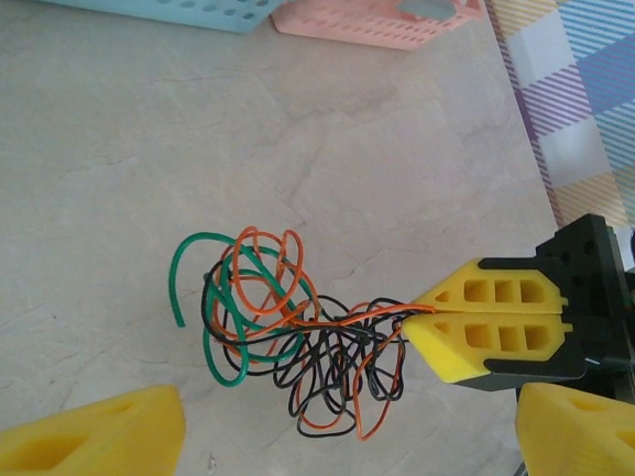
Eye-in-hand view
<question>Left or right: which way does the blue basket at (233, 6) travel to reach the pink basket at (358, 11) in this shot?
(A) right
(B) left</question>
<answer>A</answer>
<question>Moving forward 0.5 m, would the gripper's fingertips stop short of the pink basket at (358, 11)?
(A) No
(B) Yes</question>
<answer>A</answer>
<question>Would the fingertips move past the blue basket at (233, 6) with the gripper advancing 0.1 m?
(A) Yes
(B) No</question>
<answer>B</answer>
